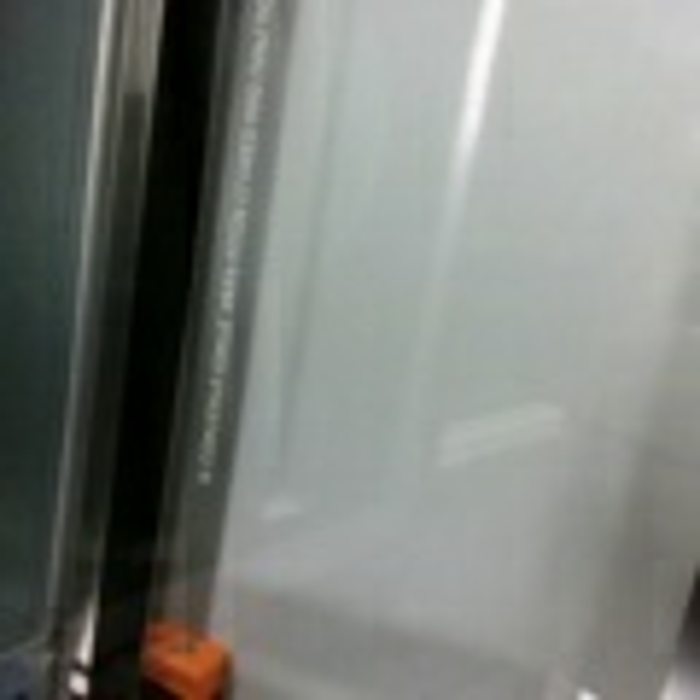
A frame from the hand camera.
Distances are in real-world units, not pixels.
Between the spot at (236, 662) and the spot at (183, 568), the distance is 3 cm.
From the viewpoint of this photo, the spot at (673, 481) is 21 cm away.
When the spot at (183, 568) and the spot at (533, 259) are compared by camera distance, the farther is the spot at (183, 568).
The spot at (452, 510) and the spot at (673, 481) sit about 6 cm from each other.
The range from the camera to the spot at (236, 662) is 27 cm.
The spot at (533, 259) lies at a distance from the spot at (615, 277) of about 2 cm.
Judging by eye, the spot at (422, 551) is 24 cm from the camera.
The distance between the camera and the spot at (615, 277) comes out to 21 cm.
